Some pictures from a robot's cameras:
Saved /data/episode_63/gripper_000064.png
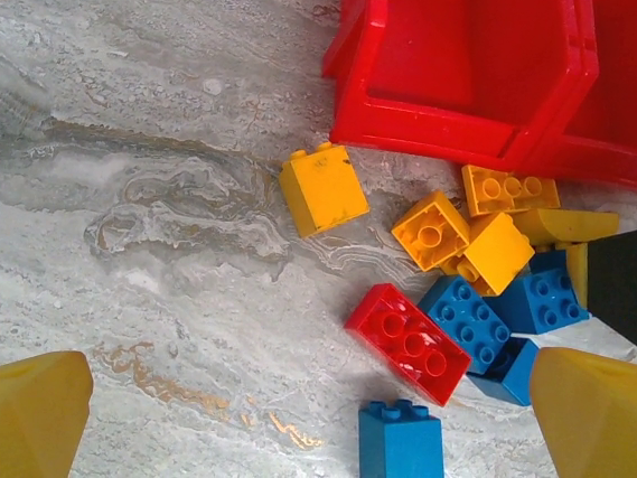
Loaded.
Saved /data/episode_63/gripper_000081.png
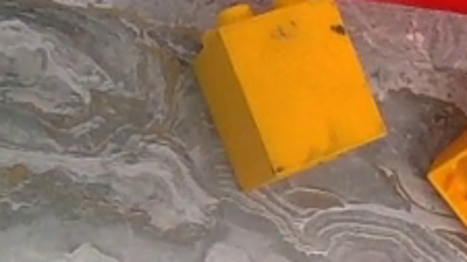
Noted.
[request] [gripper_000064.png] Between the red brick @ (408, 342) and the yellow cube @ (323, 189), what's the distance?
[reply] 9.7 cm
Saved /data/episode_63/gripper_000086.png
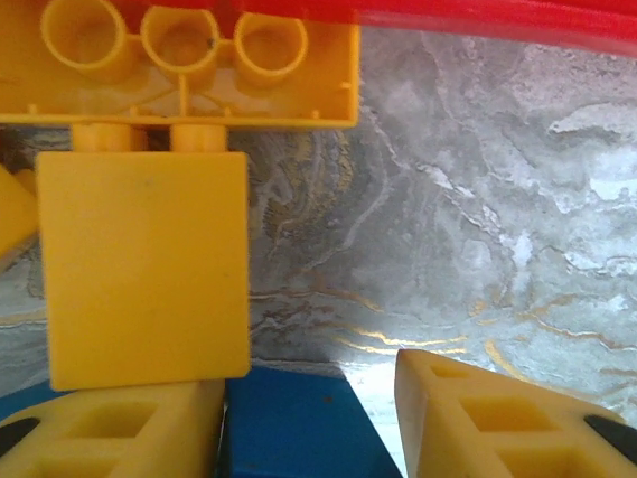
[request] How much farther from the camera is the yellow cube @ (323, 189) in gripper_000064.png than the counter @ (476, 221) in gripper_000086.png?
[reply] 11.1 cm
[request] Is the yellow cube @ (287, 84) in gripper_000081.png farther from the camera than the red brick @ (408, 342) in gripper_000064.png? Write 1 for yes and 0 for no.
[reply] 0
